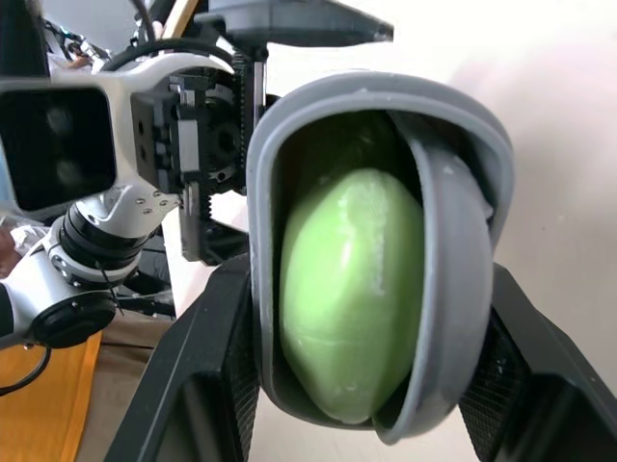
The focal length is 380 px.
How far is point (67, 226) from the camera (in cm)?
27.4
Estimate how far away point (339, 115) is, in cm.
6.6
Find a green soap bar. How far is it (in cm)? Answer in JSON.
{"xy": [352, 265], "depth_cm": 5.4}
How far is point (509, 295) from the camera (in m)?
0.069
